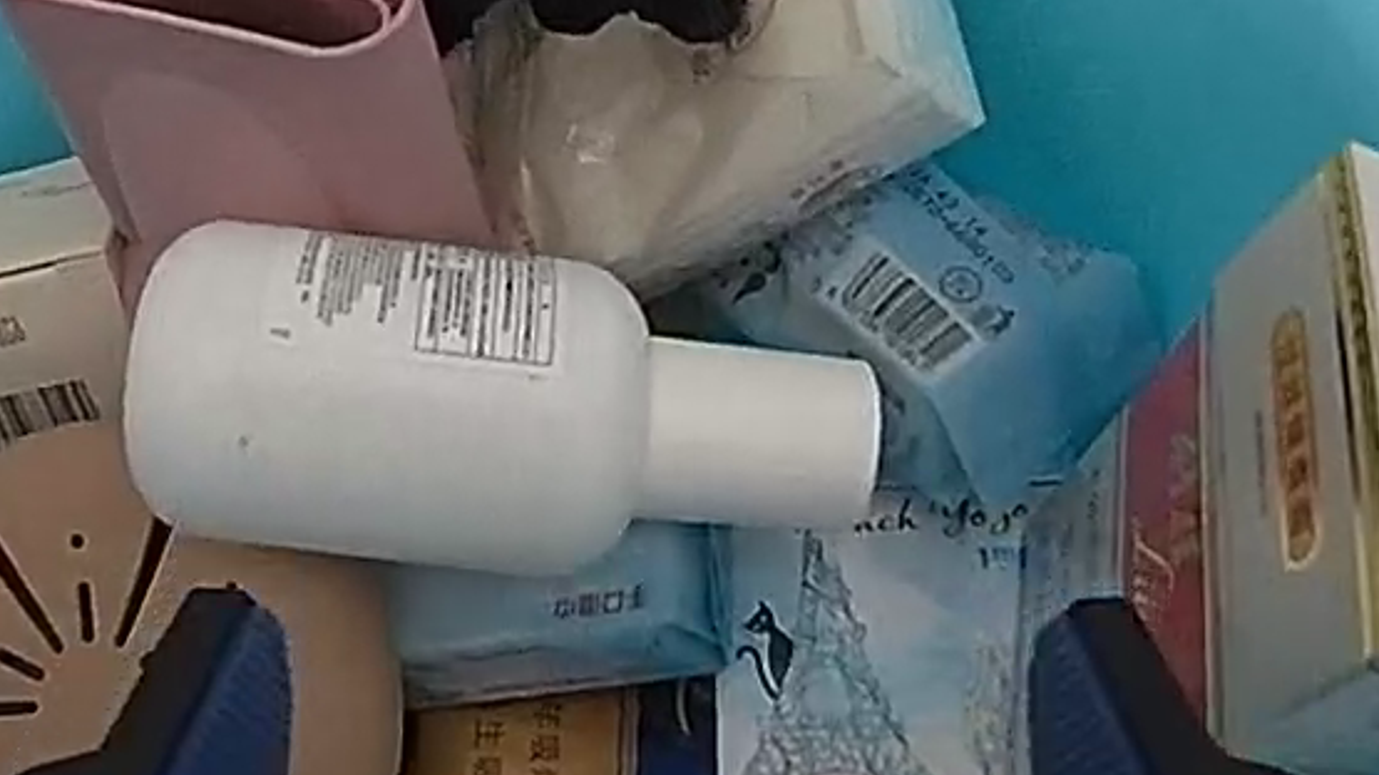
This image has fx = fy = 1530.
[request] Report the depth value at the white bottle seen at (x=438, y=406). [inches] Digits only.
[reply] 6.7
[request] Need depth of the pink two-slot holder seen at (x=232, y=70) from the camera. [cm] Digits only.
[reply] 17.6
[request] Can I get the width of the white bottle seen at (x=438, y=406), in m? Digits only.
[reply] 0.038
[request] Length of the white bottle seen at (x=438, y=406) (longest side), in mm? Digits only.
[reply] 90
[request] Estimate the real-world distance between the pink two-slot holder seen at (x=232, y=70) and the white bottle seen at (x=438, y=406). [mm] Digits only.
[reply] 47
